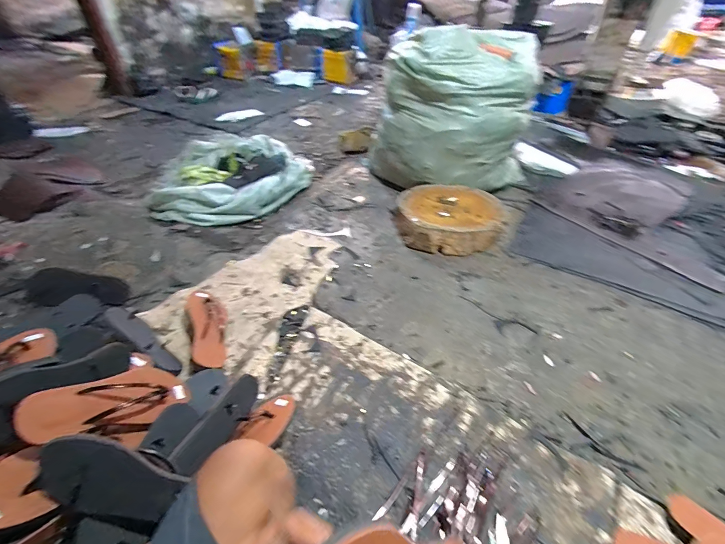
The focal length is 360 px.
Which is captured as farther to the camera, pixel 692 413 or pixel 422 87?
pixel 422 87

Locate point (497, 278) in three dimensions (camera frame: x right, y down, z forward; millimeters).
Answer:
(410, 20, 1082)

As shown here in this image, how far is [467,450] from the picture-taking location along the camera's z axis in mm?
669

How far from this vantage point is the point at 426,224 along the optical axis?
115.2 cm

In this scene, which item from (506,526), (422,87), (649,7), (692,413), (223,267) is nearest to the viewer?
(506,526)

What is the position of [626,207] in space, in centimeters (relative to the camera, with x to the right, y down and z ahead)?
(102.6, -25.0, 138.2)

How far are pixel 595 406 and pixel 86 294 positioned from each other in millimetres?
1208

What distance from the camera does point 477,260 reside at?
113.9cm

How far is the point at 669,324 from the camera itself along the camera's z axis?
37.52 inches

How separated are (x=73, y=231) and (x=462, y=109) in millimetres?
1359

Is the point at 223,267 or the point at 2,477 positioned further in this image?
the point at 223,267

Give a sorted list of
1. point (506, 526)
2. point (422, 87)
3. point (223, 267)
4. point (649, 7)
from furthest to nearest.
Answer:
1. point (649, 7)
2. point (422, 87)
3. point (223, 267)
4. point (506, 526)

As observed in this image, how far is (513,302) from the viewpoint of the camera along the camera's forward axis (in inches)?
38.90

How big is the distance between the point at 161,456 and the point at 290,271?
0.595 m

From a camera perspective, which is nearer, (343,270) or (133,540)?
(133,540)

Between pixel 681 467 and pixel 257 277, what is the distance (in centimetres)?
103.5

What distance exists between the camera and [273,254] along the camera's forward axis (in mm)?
1107

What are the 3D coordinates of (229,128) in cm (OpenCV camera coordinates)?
(-79.4, -86.1, 213.0)

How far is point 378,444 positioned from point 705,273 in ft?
3.767

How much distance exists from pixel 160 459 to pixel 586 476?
2.364ft

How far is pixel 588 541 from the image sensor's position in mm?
566

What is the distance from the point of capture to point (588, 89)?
203.6cm

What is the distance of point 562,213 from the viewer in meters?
1.368
